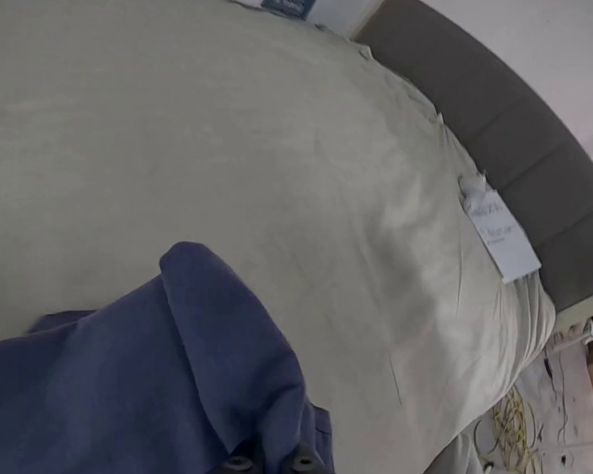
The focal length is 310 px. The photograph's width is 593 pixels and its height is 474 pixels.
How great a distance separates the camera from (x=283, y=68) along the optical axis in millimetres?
512

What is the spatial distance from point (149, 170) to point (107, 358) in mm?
174

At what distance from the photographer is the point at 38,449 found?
98mm

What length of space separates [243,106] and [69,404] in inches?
14.42

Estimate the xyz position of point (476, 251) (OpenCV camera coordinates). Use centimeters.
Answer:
(32.6, 1.2, 51.3)

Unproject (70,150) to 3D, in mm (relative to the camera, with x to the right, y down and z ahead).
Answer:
(-192, -87, 223)

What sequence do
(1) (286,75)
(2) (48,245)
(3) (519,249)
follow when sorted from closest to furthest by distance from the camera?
(2) (48,245), (1) (286,75), (3) (519,249)

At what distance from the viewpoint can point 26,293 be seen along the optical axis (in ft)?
0.490

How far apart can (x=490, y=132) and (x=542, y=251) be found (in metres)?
0.313

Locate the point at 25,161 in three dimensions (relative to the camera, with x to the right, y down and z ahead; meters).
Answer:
(-0.222, -0.079, 0.195)

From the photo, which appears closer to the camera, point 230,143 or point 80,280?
point 80,280

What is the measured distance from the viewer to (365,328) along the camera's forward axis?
0.280 m

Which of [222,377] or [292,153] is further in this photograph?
[292,153]

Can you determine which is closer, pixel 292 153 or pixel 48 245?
pixel 48 245

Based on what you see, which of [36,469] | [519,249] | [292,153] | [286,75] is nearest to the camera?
[36,469]

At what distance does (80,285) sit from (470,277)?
50.6cm

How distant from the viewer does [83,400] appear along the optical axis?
0.120 m

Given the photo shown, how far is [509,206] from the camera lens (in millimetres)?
650

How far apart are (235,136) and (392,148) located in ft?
1.002

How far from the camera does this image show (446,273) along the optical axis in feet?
1.353

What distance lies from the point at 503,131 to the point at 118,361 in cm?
86.1

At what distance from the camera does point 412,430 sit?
0.809 feet

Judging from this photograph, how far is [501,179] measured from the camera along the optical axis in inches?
26.07
